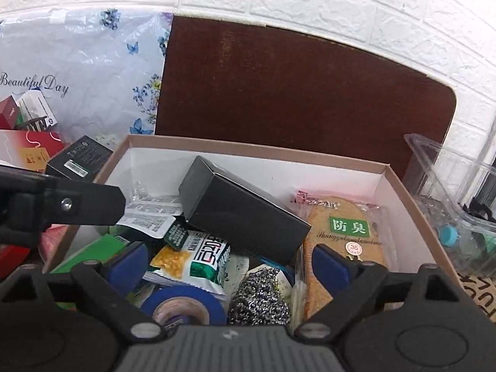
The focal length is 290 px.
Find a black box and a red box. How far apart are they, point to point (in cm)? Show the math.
Black box: pixel (221, 204), depth ≈ 21.6 cm
Red box: pixel (2, 116), depth ≈ 27.9 cm
Offset in the image plane ≈ 30.9 cm
Depth offset = 27.9 - 21.6 = 6.3 cm
Total distance = √(offset in the image plane² + depth offset²) = √(30.9² + 6.3²) = 31.5 cm
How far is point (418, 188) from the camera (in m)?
0.366
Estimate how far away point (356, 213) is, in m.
0.273
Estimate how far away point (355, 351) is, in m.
0.047
